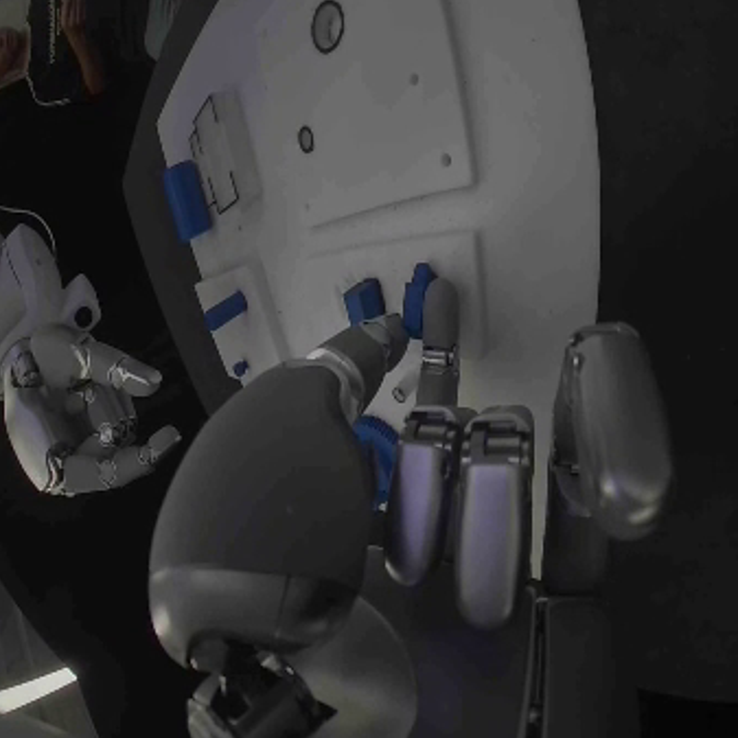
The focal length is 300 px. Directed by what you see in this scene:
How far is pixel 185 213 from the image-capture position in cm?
22.6

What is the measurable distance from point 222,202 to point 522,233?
200 mm

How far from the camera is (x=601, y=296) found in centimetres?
10.1

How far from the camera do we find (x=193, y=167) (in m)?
0.221

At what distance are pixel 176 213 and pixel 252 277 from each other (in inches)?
3.94

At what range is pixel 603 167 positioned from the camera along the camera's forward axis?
81mm

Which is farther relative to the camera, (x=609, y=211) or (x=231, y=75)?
(x=231, y=75)

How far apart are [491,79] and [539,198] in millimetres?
42

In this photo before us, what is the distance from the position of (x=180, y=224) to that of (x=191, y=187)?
2.9 cm

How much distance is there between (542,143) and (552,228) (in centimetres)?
2.7

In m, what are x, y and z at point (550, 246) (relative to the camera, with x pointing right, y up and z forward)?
(0.072, 0.040, 0.102)

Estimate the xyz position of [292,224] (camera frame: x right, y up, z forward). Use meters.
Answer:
(-0.051, 0.077, 0.187)

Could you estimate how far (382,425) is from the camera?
0.216m

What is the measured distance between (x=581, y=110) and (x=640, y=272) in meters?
0.055

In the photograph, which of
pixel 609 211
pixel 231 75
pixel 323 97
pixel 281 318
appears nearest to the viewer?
pixel 609 211

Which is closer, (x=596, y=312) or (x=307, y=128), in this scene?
(x=596, y=312)

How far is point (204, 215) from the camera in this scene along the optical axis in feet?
0.783

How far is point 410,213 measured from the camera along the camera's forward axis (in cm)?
13.5

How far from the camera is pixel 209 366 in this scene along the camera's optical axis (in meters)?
0.446

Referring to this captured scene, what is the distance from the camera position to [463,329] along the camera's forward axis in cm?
13.6

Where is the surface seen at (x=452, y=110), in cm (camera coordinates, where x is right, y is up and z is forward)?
(3.1, 8.0, 9.6)

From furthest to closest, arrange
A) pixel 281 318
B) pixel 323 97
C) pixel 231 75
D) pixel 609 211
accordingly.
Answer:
pixel 281 318
pixel 231 75
pixel 323 97
pixel 609 211

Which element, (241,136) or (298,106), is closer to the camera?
(298,106)
